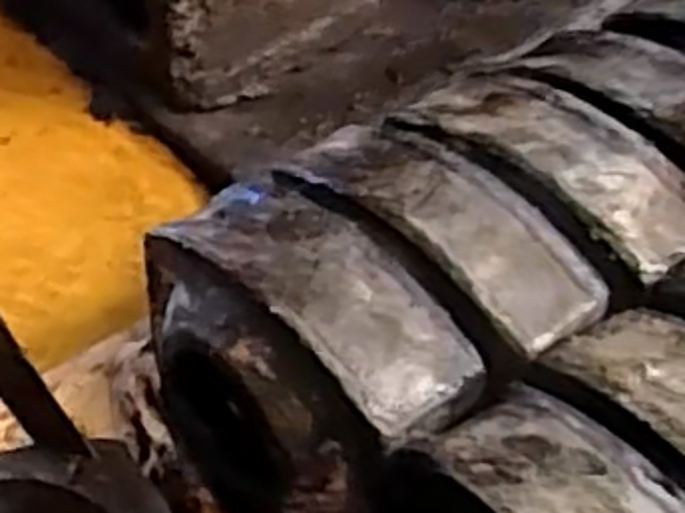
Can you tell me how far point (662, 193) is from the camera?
20.54 inches

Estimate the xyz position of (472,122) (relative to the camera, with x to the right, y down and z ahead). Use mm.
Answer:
(62, -64, 549)

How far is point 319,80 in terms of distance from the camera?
2.741 feet

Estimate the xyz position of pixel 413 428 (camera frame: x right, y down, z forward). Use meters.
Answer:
(0.027, 0.067, 0.450)

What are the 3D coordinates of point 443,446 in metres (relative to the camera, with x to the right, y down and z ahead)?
(0.037, 0.071, 0.432)

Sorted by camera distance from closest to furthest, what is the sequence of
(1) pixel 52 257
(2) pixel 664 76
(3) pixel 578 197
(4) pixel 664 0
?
1. (3) pixel 578 197
2. (2) pixel 664 76
3. (4) pixel 664 0
4. (1) pixel 52 257

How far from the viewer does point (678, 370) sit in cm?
44.8

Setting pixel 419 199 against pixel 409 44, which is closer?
pixel 419 199

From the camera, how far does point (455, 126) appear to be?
1.799 feet

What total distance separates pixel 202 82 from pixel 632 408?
1.470 ft

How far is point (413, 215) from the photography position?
0.498 metres

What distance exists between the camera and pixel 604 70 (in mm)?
570

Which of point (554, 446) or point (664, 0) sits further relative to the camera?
point (664, 0)

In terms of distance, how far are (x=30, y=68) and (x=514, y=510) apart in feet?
2.027

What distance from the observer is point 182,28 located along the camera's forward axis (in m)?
0.761

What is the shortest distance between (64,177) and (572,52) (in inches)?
14.61

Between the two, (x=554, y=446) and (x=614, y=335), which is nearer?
(x=554, y=446)

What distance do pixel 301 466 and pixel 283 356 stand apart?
0.049 meters

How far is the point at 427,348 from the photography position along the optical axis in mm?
459

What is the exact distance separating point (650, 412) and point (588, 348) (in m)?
0.043

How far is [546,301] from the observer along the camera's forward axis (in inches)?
19.02

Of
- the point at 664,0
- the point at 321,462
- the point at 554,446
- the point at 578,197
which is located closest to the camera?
the point at 554,446

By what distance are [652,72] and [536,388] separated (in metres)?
0.197
